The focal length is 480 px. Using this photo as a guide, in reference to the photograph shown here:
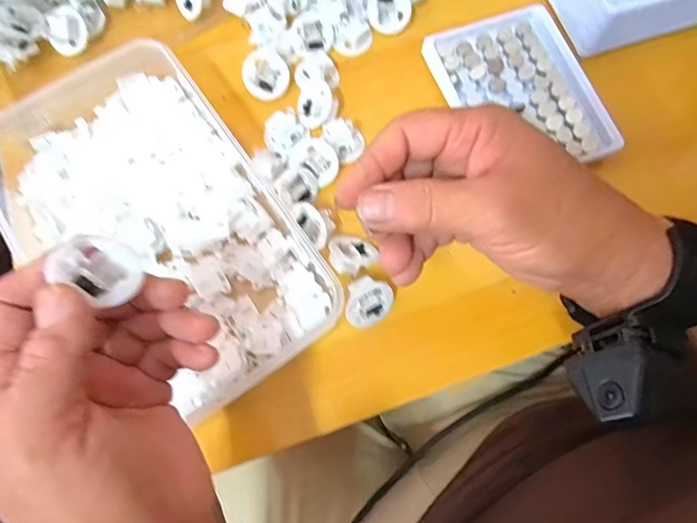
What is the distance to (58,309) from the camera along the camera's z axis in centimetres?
16.6

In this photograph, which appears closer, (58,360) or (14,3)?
(58,360)

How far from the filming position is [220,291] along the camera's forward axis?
307 millimetres

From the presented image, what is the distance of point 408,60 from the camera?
15.19 inches

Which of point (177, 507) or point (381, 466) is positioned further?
point (381, 466)

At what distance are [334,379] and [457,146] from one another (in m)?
0.166

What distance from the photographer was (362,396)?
303 millimetres

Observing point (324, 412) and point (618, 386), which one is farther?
point (324, 412)

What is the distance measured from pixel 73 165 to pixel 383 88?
229 mm

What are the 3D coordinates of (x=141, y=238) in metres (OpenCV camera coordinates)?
(-0.134, -0.015, 0.312)

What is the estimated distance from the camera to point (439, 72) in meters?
0.351

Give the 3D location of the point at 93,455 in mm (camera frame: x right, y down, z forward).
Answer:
(-80, 61, 151)

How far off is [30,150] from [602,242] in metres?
0.360

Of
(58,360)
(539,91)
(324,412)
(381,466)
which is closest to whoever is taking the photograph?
(58,360)

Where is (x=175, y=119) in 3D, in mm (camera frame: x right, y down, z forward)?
(-122, -100, 338)

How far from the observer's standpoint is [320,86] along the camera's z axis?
343mm

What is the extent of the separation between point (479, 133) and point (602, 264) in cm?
7.5

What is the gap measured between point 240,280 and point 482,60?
0.234m

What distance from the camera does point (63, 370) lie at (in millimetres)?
158

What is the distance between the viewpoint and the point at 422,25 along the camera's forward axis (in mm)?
393

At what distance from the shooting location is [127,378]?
206 mm

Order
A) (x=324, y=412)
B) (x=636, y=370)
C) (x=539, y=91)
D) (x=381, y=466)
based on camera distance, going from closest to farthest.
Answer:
(x=636, y=370), (x=324, y=412), (x=539, y=91), (x=381, y=466)
